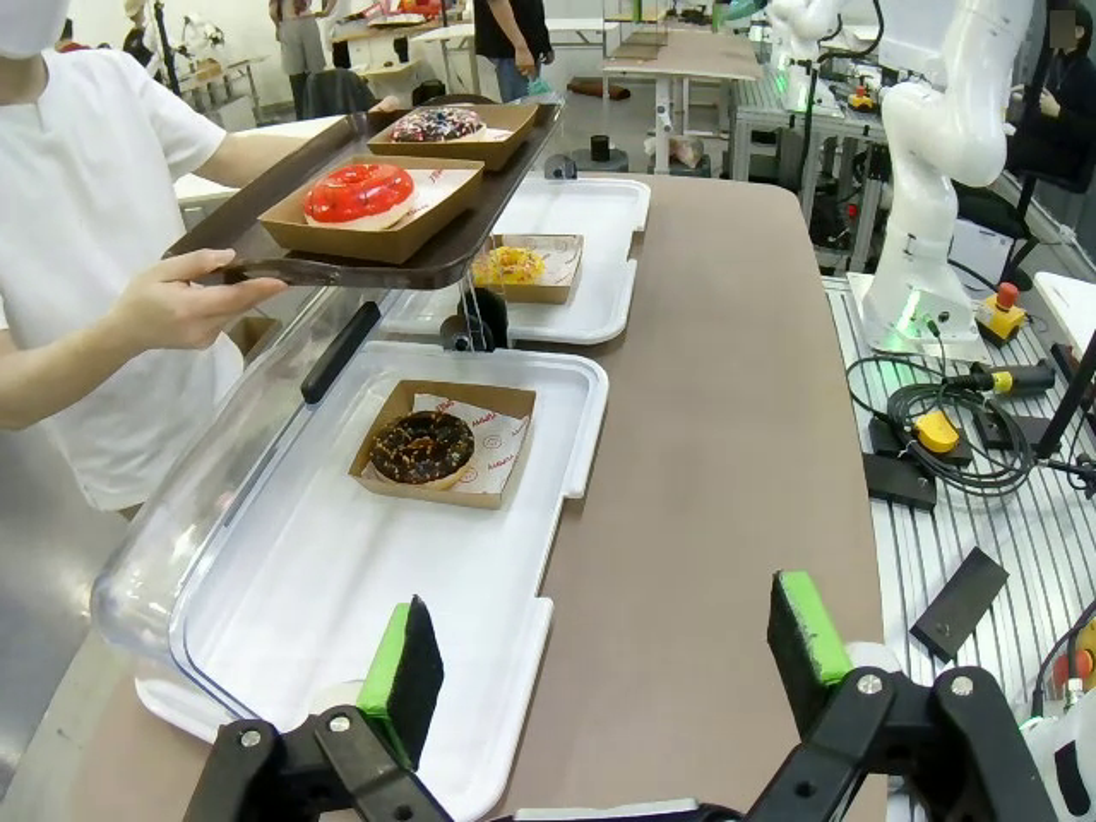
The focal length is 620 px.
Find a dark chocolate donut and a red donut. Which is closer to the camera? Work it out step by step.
Dark chocolate donut: pixel (420, 449), depth ≈ 53.7 cm
Red donut: pixel (351, 206), depth ≈ 43.4 cm
Depths: 43.4 < 53.7
Closer: red donut
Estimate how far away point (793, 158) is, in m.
2.91
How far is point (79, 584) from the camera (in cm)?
147.9
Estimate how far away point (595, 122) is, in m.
4.35
